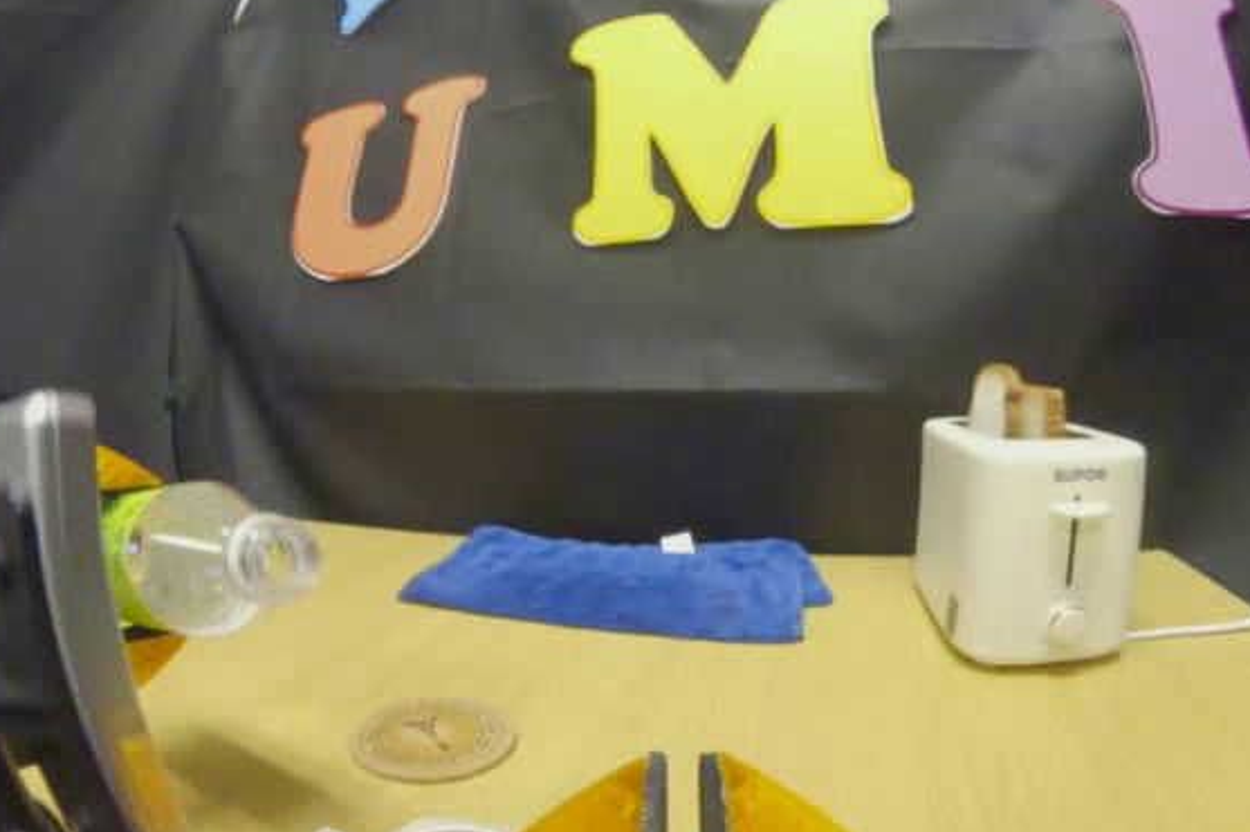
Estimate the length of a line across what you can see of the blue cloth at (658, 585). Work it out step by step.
Real span ≈ 37.8 cm
Edge pixels: (421, 573), (829, 595)
Span in pixels = √((829 - 421)² + (595 - 573)²) = 409 px
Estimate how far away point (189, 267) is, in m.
1.010
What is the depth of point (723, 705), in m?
0.431
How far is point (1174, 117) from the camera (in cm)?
47.6
